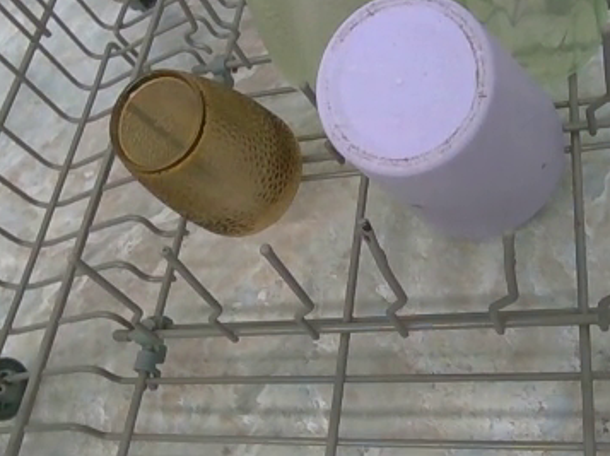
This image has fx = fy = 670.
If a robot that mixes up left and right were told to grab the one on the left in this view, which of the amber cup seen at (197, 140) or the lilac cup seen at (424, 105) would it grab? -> the lilac cup
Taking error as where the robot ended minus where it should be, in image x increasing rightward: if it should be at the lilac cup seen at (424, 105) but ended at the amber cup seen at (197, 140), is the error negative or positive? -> negative
